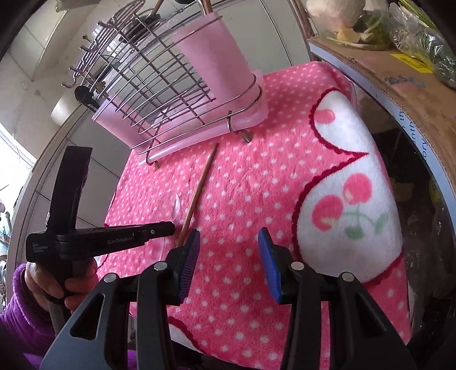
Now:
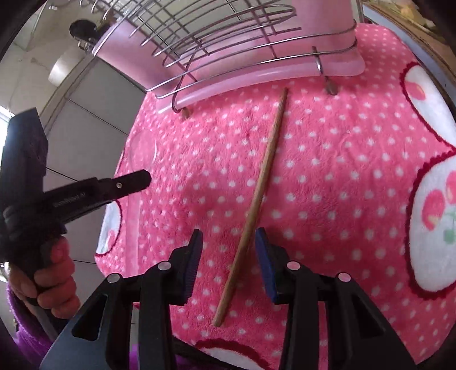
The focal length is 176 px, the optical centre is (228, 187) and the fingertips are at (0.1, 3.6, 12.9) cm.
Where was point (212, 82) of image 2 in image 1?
[170, 144]
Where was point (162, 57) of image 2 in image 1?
[137, 127]
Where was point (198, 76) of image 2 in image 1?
[161, 140]
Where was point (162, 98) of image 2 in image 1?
[140, 154]
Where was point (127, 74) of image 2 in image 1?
[116, 136]
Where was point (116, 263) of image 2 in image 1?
[111, 267]
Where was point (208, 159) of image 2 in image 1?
[166, 197]
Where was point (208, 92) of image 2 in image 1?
[169, 150]
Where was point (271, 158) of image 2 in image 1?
[198, 194]
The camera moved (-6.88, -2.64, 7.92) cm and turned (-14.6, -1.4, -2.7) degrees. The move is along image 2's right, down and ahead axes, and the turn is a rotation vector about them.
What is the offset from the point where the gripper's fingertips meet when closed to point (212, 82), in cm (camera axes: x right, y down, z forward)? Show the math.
Match in image 1: (170, 144)
Lens distortion: too large to triangulate
Depth by eye ≈ 16.8 cm
Right of the camera ≈ -1.8 cm
Down from the camera ≈ -11.5 cm
From the fingertips = (right, down, depth) - fingertips = (-1.8, -11.5, 16.8) - (0.1, 3.6, 12.9) = (-1.9, -15.1, 3.9) cm
Between the fingers? no
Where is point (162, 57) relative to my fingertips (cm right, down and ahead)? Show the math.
Match in image 1: (137, 127)
Lens distortion: too large to triangulate
Depth by eye ≈ 16.0 cm
Right of the camera ≈ -8.1 cm
Down from the camera ≈ -16.0 cm
From the fingertips = (right, down, depth) - fingertips = (-8.1, -16.0, 16.0) - (0.1, 3.6, 12.9) = (-8.2, -19.6, 3.1) cm
Between the fingers? no
